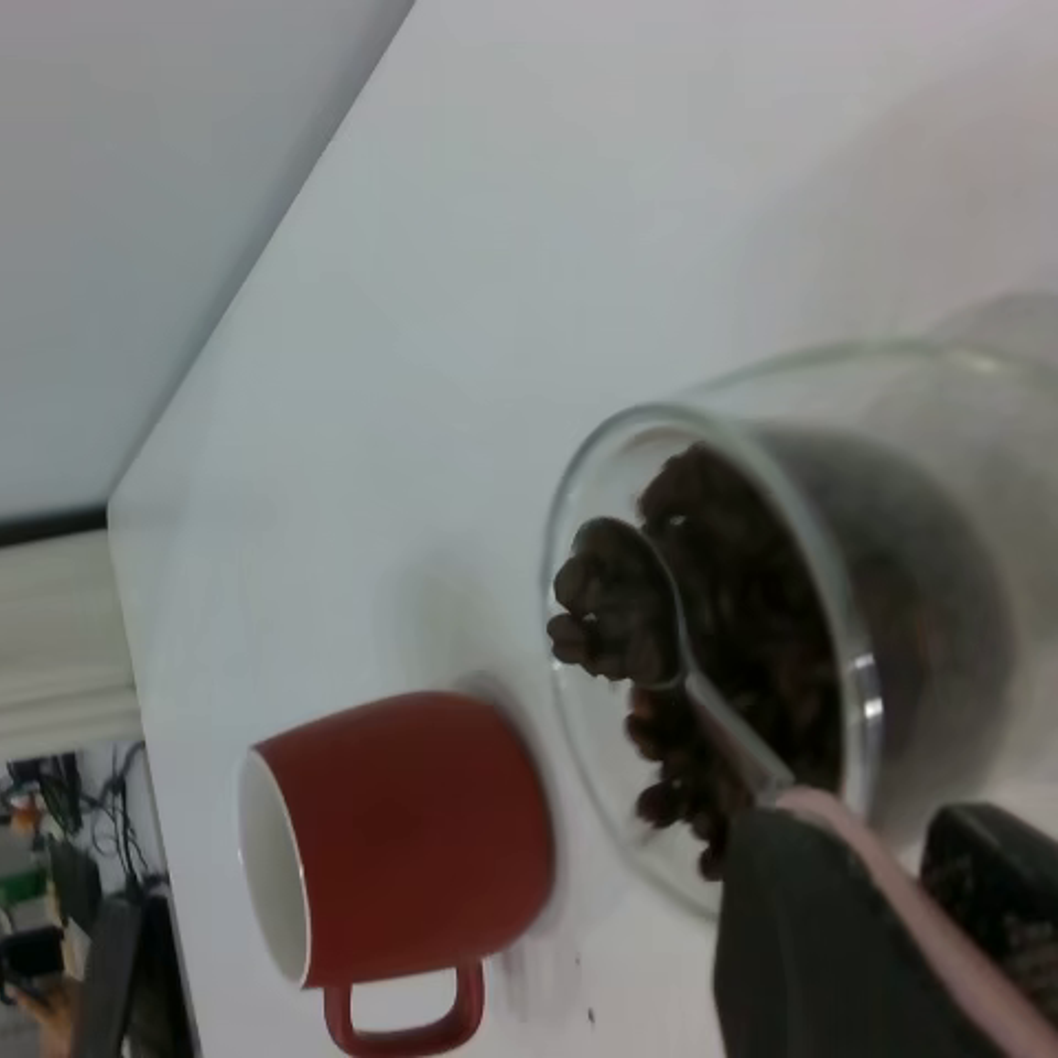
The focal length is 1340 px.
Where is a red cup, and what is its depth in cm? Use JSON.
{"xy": [393, 816], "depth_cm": 41.8}
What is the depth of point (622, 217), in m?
0.357
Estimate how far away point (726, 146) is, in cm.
31.5
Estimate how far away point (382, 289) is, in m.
0.508
